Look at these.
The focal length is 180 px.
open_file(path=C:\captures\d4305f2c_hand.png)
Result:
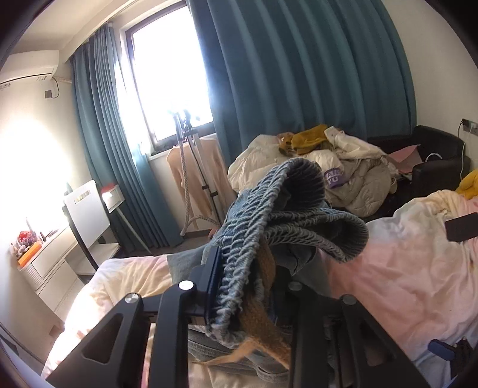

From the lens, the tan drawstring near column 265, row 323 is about 7 cm away.
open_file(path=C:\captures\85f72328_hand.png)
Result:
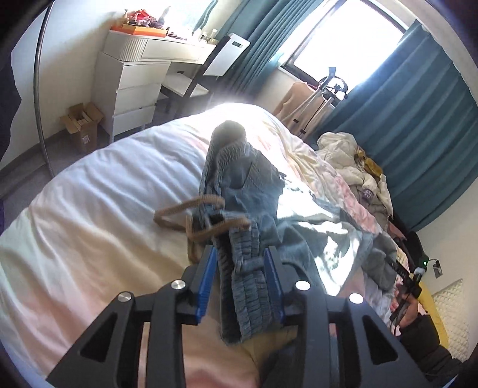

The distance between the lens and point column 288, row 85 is 138 cm.
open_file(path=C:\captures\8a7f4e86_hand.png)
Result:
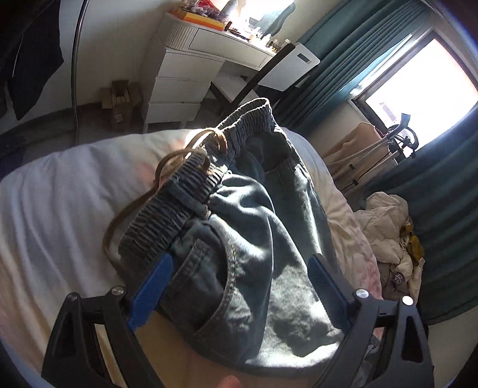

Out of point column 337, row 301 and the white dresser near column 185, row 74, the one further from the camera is the white dresser near column 185, row 74.
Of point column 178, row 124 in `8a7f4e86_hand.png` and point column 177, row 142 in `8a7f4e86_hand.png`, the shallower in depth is point column 177, row 142 in `8a7f4e86_hand.png`.
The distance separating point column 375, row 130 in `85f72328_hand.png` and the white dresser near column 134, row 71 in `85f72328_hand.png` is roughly 184 cm.
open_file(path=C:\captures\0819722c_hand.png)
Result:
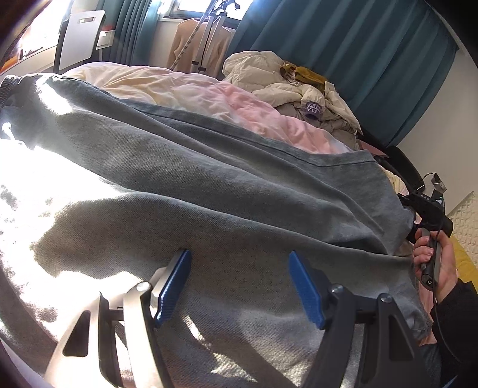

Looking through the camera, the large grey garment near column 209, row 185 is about 17 cm away.
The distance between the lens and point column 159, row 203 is 11 cm.
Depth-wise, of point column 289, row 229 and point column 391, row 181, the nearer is point column 289, row 229.
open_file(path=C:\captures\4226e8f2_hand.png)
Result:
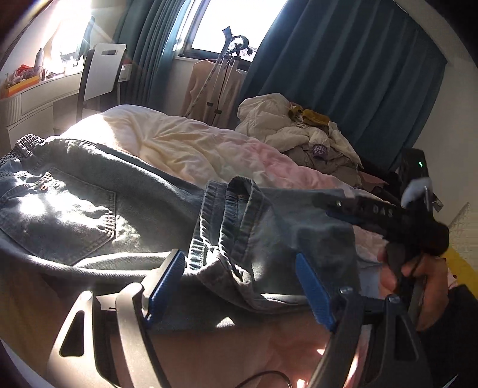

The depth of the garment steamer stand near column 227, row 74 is 97 cm.
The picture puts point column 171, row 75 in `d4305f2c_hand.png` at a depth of 115 cm.
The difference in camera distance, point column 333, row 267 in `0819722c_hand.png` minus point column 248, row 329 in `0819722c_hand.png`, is 7 cm.
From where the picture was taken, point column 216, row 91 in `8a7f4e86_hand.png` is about 96 cm away.
